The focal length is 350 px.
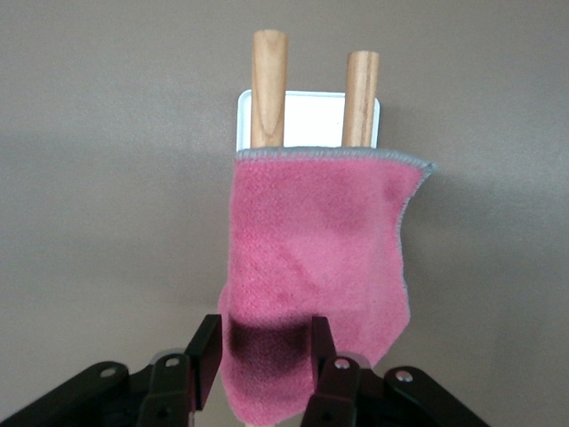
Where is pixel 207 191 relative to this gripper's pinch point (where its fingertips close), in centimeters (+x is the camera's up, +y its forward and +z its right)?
(8.3, 11.5, -5.4)

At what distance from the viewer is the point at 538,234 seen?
271mm

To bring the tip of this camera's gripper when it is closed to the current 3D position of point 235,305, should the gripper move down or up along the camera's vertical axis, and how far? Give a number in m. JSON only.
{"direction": "up", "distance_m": 0.025}

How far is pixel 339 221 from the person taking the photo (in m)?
0.148

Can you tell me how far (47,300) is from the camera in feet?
0.989

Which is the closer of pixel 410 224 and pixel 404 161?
pixel 404 161

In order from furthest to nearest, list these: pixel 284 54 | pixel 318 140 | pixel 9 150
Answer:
pixel 9 150, pixel 318 140, pixel 284 54

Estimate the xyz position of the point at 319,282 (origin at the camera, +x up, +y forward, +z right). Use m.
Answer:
(-0.028, 0.150, 0.014)

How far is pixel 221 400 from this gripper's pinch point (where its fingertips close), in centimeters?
18.5

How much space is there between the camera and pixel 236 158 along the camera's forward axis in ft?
0.450

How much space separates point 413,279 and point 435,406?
19.8 cm

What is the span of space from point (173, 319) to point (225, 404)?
0.091m

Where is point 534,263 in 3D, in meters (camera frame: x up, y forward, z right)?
(-0.037, 0.275, 0.199)

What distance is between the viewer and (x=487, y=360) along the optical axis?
290 mm

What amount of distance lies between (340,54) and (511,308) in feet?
0.808

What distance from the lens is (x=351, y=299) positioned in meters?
0.158

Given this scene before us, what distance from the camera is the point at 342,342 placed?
0.532 ft

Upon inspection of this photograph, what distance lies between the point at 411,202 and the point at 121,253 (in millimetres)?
244

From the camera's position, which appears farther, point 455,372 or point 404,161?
point 455,372

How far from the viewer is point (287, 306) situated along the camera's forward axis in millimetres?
147

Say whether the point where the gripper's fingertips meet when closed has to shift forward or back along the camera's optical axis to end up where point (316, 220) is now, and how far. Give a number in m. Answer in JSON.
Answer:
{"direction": "back", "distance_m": 0.020}

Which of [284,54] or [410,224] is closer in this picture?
[284,54]

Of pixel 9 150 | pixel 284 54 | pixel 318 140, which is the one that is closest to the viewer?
pixel 284 54

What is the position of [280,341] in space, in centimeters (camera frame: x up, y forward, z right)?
(-5.4, 14.9, -0.3)

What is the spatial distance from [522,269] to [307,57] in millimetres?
240

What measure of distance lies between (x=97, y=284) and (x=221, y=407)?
15.6 cm

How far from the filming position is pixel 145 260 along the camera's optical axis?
0.956 ft
